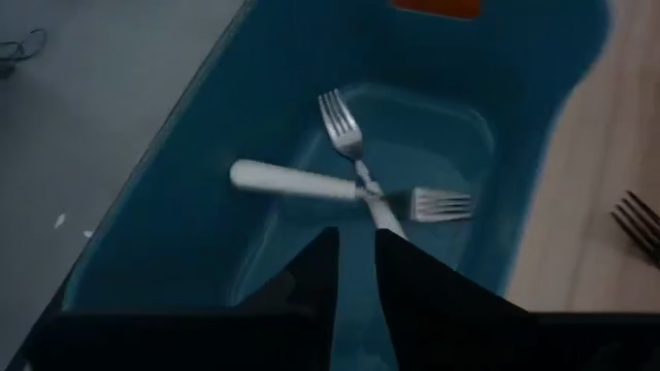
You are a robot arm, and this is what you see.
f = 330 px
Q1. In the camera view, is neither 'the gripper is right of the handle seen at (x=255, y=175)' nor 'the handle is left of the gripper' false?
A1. yes

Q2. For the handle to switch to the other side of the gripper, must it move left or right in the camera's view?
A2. right

